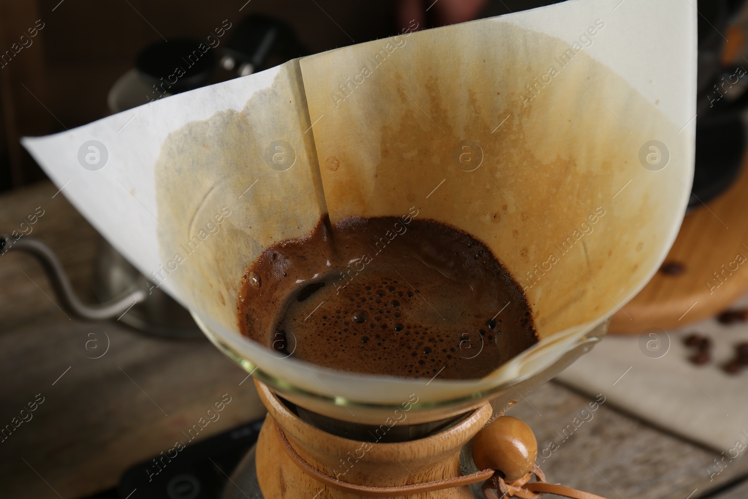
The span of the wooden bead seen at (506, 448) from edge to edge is 2.0 centimetres.
